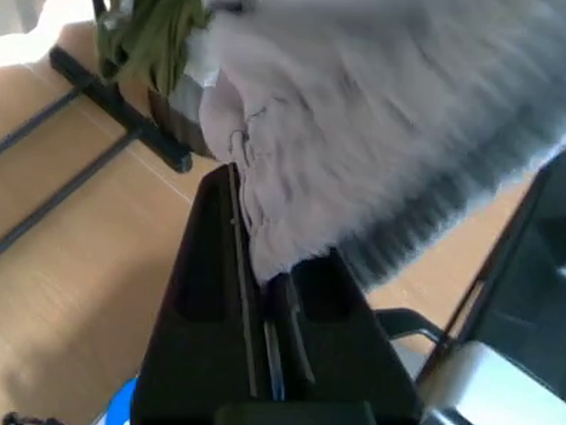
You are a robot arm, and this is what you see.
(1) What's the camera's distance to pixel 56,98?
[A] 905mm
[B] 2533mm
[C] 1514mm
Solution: [A]
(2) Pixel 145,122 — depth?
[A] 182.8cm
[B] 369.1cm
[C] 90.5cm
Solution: [C]
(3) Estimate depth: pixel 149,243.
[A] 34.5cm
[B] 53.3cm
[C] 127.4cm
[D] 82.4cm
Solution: [D]
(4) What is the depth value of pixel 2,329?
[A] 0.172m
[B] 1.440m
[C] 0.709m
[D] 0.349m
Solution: [C]
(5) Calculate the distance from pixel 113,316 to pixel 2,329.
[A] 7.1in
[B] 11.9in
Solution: [A]
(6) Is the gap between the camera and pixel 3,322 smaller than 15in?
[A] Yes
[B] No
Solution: [B]
